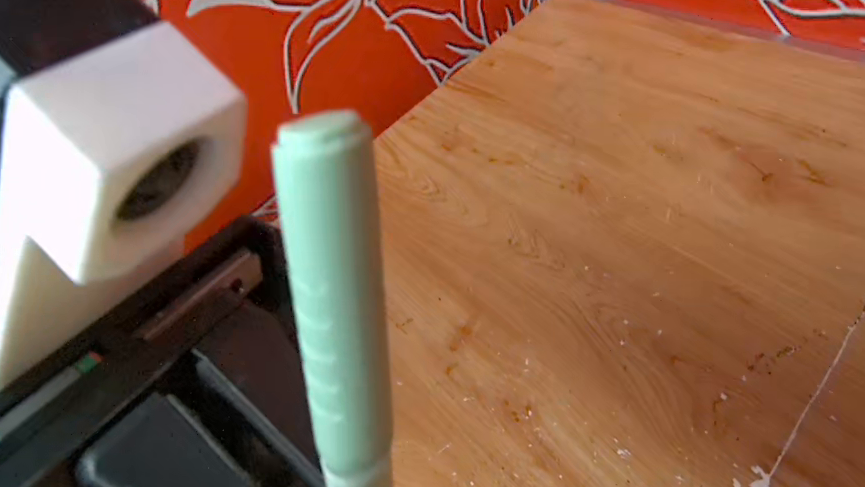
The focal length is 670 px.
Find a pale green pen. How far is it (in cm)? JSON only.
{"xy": [320, 153], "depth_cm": 7.8}
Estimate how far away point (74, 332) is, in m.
0.157
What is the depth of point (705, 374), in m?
0.462
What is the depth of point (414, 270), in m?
0.649
